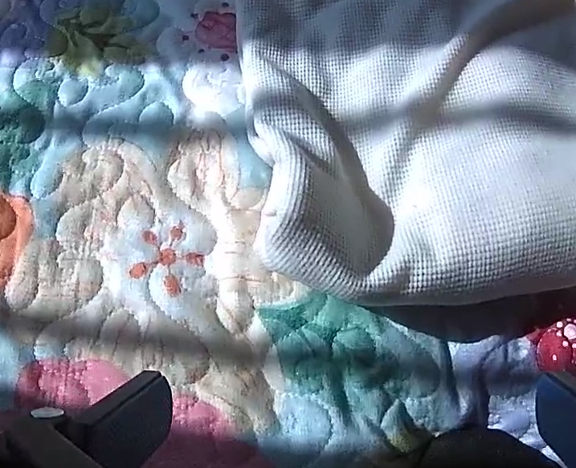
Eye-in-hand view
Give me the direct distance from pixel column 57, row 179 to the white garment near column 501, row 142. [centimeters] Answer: 24.5 cm
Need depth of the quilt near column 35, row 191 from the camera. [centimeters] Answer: 32.3 cm
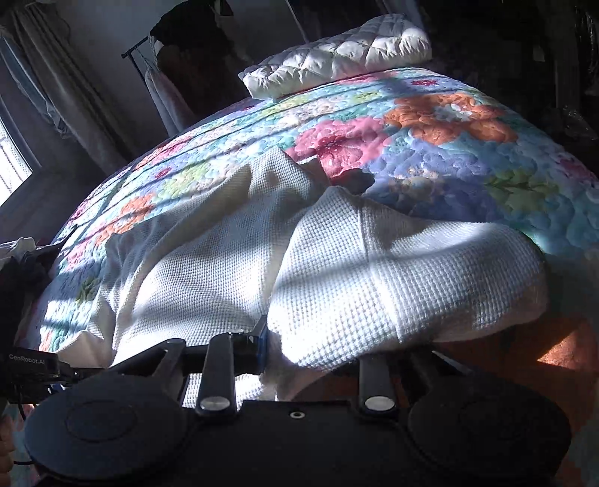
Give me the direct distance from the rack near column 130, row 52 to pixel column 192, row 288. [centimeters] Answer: 149.8 cm
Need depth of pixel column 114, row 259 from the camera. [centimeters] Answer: 31.9 cm
